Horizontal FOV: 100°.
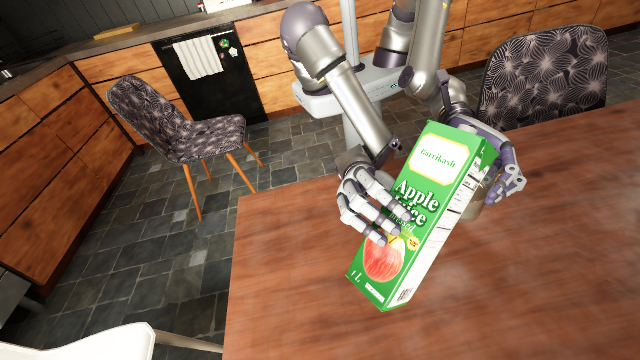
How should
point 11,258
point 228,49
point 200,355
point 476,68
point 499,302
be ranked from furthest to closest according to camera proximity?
point 476,68 → point 228,49 → point 11,258 → point 200,355 → point 499,302

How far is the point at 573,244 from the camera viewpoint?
474 mm

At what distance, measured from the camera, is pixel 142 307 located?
1.38m

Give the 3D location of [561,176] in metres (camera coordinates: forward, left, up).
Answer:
(0.584, -0.520, 0.008)

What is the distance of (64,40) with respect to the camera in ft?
7.72

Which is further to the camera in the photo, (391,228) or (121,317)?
(121,317)

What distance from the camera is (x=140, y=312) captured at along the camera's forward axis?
53.80 inches

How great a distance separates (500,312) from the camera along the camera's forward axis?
41.8cm

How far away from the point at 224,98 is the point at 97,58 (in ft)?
2.98

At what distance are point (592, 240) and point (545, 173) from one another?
17.5 centimetres

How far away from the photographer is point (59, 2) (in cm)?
218.9

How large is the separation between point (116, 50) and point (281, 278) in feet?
7.77

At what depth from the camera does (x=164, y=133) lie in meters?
1.56

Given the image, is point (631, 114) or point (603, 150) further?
point (631, 114)

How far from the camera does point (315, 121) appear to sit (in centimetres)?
243.9

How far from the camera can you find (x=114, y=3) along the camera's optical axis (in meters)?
2.25

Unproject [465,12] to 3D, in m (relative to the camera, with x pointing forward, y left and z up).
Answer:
(2.200, -1.180, 1.358)

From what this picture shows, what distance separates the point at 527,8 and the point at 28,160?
3.70 meters

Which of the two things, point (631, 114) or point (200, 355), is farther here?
point (200, 355)

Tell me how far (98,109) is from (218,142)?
4.592 ft

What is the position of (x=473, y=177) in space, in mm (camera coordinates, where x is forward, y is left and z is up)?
(299, -169, 3)

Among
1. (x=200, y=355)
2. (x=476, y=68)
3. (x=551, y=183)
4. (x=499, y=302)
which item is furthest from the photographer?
(x=476, y=68)

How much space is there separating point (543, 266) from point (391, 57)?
31.62 inches
